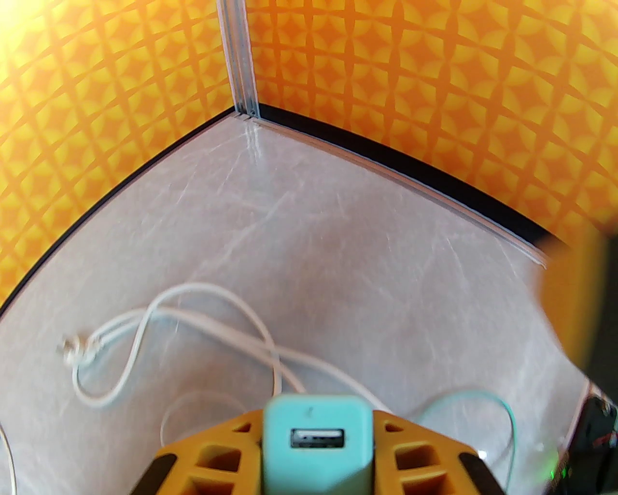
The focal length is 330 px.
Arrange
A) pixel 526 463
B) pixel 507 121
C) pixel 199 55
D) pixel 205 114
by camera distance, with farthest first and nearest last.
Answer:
pixel 205 114 > pixel 199 55 > pixel 507 121 > pixel 526 463

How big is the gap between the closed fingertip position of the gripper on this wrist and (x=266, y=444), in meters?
0.029

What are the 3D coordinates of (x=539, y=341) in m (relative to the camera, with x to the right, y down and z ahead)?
(0.256, 0.091, 0.280)

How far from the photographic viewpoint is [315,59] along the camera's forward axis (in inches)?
17.87

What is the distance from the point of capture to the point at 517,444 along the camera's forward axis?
0.221 m

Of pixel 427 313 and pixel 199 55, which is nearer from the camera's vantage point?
pixel 427 313

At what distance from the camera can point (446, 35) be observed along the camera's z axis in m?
0.300

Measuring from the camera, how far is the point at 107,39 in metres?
0.319

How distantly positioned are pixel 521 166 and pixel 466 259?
0.537 feet

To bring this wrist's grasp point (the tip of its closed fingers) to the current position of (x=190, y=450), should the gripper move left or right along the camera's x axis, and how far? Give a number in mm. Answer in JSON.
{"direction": "left", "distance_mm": 23}

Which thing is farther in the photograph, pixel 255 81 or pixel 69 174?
pixel 255 81

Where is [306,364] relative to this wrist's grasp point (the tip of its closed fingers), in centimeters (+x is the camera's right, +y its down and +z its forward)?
(0.3, 5.3, 20.0)

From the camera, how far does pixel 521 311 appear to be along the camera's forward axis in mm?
304

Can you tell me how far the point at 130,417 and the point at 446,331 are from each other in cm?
33.5

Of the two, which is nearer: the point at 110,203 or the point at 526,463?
the point at 526,463

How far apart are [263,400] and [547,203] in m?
0.439

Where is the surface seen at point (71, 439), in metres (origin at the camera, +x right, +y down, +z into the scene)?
(-0.266, 0.202, 0.235)

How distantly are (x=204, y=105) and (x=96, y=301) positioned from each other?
412 mm

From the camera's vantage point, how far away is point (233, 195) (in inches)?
16.87

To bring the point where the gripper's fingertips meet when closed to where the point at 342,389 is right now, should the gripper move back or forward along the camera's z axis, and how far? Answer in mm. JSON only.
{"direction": "forward", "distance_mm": 183}

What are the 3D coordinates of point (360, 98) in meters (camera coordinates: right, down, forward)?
(0.081, -0.251, 0.461)

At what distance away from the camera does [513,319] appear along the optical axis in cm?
30.0

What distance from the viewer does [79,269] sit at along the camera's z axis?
1.218 ft

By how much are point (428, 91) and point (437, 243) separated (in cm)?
21.3

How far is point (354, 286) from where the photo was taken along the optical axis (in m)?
0.338

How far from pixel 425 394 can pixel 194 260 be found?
11.45 inches

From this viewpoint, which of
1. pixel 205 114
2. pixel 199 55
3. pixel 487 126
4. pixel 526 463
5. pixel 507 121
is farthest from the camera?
pixel 205 114
